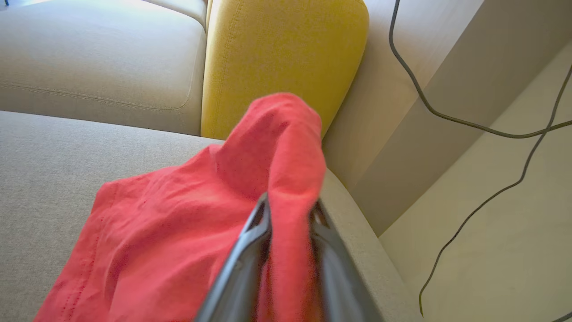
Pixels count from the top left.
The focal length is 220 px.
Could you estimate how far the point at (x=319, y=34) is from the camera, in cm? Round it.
41

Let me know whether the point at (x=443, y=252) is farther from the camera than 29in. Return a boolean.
false

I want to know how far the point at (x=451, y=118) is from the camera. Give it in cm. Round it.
39

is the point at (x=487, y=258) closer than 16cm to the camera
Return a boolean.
false

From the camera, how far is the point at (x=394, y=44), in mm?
417

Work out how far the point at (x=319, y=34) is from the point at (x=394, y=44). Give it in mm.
146

